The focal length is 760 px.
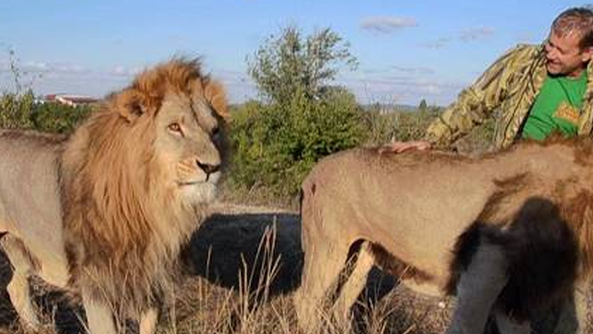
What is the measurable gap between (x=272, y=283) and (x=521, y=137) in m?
2.32

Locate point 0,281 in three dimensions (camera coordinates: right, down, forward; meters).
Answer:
(-2.32, 0.89, 5.87)

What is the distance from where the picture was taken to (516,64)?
4.71 meters

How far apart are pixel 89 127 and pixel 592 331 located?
12.8ft

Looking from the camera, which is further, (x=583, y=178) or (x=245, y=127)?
(x=245, y=127)

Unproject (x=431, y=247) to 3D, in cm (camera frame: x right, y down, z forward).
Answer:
(75, 44, 418)

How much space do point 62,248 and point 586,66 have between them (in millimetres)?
3201

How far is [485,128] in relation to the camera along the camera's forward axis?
48.5ft

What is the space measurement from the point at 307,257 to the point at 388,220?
2.16 ft

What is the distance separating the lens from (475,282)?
3925 millimetres

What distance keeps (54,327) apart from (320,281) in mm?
1639

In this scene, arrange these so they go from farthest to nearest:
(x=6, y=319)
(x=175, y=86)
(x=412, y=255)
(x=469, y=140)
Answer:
1. (x=469, y=140)
2. (x=6, y=319)
3. (x=412, y=255)
4. (x=175, y=86)

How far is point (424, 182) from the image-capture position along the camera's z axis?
4.22 m

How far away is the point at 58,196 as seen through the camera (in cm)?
392

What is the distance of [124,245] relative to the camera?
12.0ft

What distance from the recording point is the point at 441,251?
415 cm

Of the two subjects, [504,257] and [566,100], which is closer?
[504,257]

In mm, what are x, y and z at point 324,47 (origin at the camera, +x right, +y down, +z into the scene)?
(781, -3327, 21009)

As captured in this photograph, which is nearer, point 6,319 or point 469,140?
point 6,319

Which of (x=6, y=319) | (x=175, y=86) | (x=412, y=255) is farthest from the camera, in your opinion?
(x=6, y=319)

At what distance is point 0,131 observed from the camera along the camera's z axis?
470 cm

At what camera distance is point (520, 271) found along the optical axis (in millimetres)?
3871

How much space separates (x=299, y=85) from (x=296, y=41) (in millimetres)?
1636
